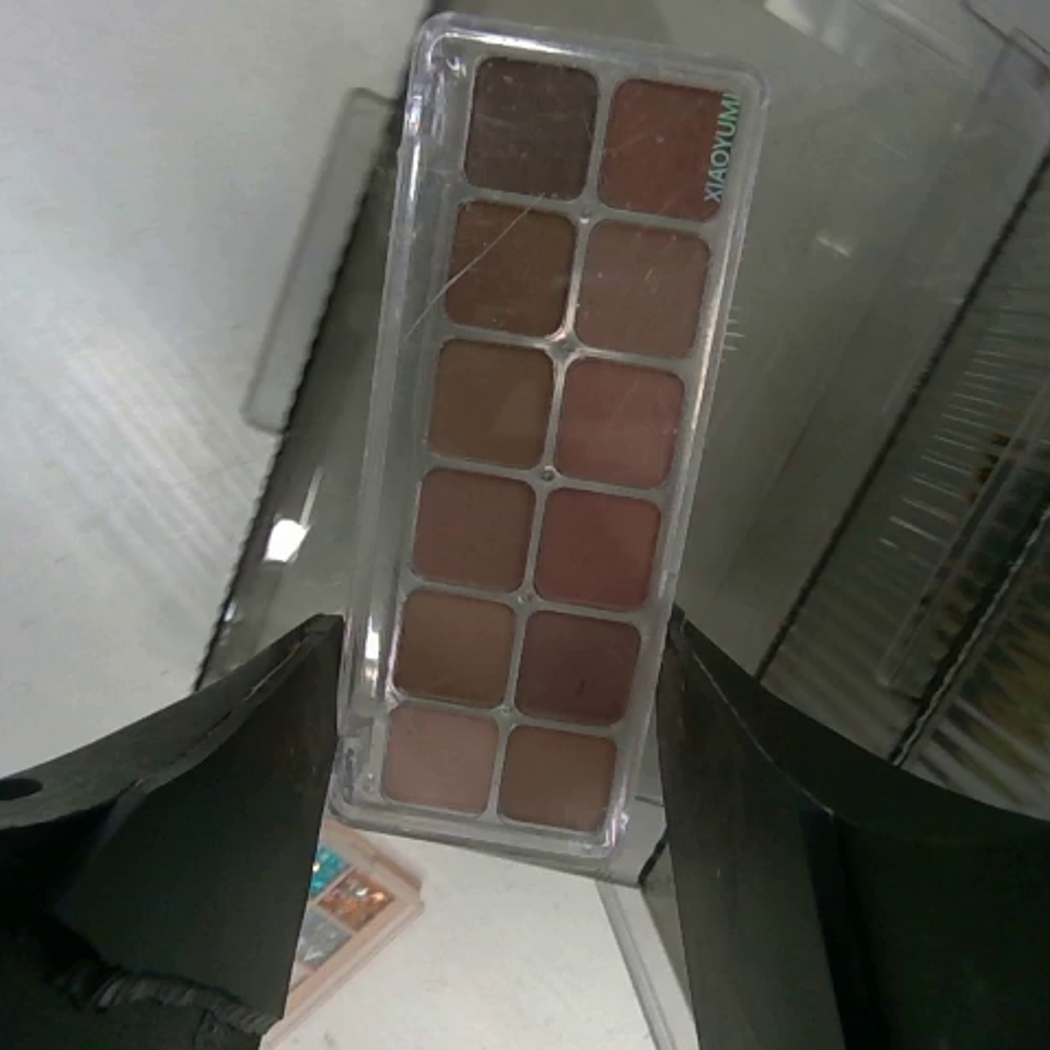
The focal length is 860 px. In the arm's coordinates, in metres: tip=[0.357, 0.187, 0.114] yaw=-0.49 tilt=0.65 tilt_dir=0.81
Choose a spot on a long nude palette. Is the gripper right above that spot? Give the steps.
Long nude palette: pixel (576, 173)
Spot straight below the gripper: (500, 633)
Gap right in the picture ~ 0.010 m
Gap up in the picture ~ 0.073 m
Picture right, in the arm's axes = (cos(yaw), sin(yaw)) = (cos(-0.49), sin(-0.49)) = (0.882, -0.471)
Picture up, in the arm's axes = (-sin(yaw), cos(yaw)) = (0.471, 0.882)
Move = gap right * picture right + gap up * picture up = 0.010 * (0.882, -0.471) + 0.073 * (0.471, 0.882) = (0.043, 0.060) m
New position = tip + move = (0.357, 0.187) + (0.043, 0.060) = (0.400, 0.247) m
Length of the move = sqrt(0.043**2 + 0.060**2) = 0.074 m
Lined up (within 0.02 m)? 0.074 >= 0.02, so no
